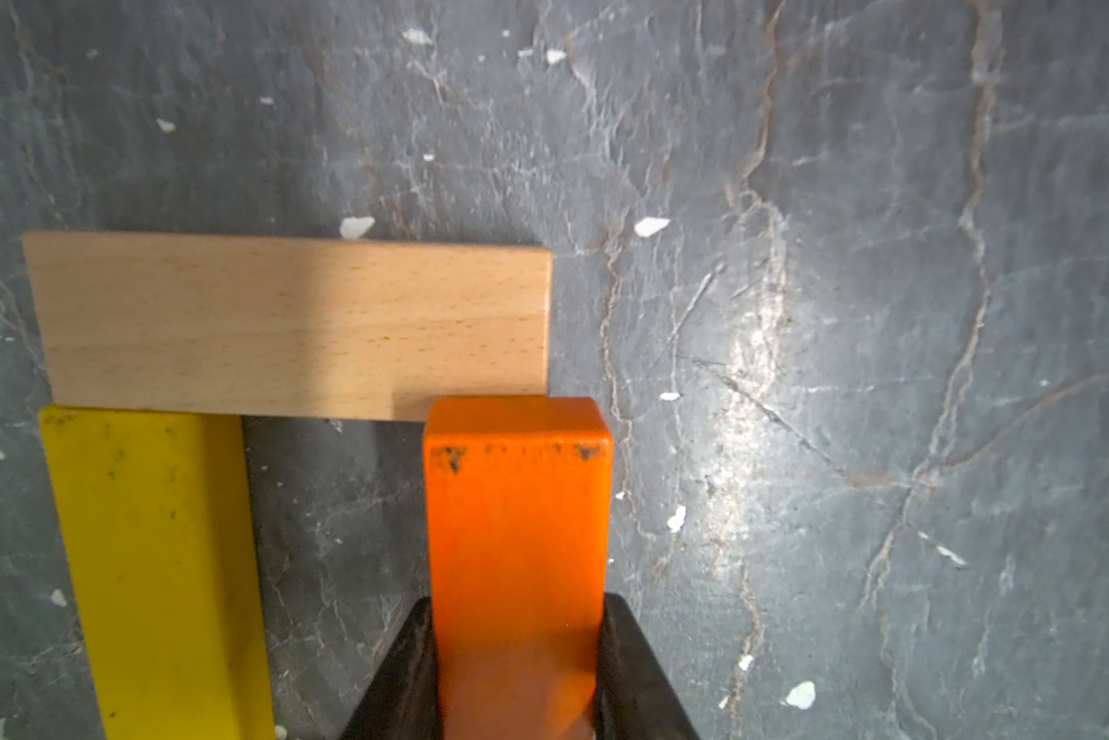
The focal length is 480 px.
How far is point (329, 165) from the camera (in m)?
0.089
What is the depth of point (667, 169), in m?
0.089
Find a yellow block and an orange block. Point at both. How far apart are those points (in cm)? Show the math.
Yellow block: at (148, 475), depth: about 8.8 cm
Orange block: at (515, 454), depth: about 7.1 cm
Offset in the image plane: about 6.8 cm
Depth offset = 8.8 - 7.1 = 1.7 cm
Straight-line distance = sqrt(offset in the image plane^2 + depth offset^2) = sqrt(6.8^2 + 1.7^2) = 7.0 cm
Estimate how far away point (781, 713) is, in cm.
11.6
